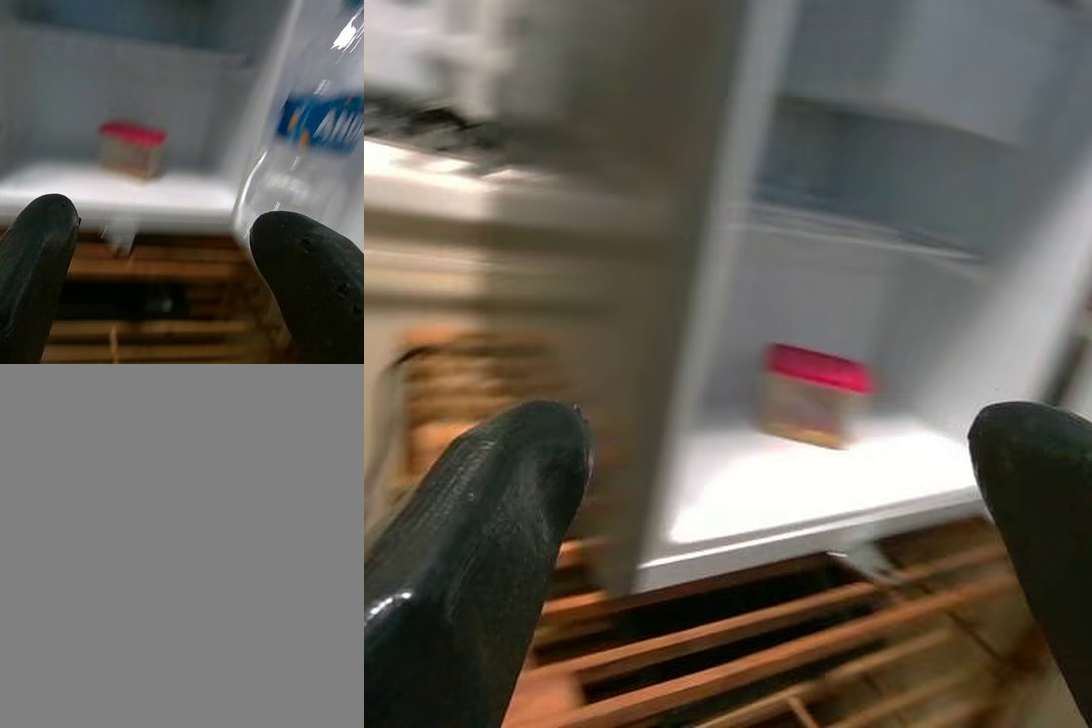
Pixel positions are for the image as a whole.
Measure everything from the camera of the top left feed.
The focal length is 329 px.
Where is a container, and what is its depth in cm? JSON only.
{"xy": [131, 148], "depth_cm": 46.6}
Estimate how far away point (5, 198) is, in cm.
38.5
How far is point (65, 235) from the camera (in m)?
0.085
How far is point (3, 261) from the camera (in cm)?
6.5
